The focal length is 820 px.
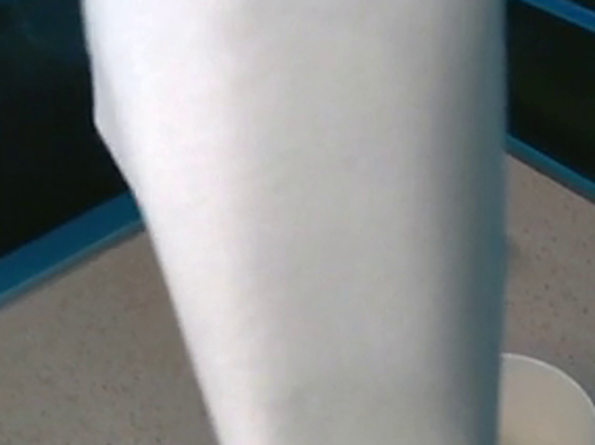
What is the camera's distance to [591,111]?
2.492ft

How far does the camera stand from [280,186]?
4.6cm

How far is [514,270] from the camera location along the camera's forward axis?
70.2cm

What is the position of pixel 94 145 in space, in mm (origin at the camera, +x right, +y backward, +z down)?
(-190, -816, -71)

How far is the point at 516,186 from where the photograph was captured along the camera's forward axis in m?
0.787

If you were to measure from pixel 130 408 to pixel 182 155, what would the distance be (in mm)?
623

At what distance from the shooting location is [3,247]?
2.643 feet

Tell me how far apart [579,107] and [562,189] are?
0.256 ft

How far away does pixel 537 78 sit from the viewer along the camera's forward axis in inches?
31.39

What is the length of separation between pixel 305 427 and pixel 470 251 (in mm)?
14

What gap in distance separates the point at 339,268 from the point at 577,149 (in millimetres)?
802

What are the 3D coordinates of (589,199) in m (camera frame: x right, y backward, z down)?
(0.281, -0.768, -0.023)

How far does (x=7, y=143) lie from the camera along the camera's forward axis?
76.0cm

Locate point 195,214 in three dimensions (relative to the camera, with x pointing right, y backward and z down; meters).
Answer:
(-0.006, -0.048, 0.000)

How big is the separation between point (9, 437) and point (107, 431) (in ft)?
0.247

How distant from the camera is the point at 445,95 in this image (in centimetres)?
4.6

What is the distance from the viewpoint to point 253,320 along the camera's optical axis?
0.154 feet
